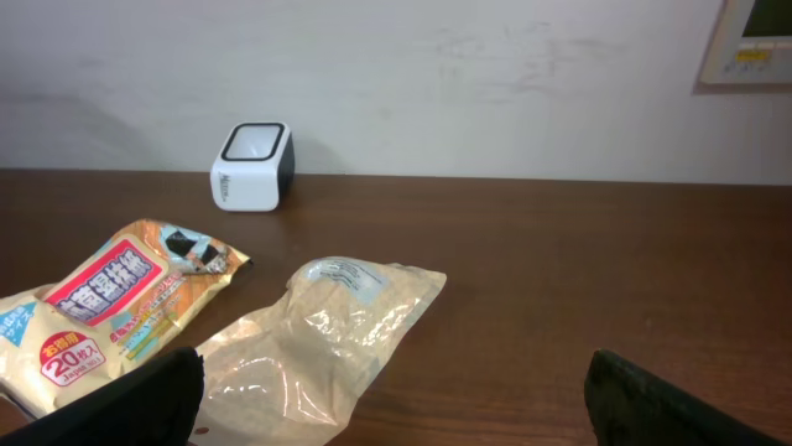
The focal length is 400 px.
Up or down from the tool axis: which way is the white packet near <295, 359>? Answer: Go down.
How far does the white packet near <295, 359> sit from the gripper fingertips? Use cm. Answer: Close to 19.2 cm.
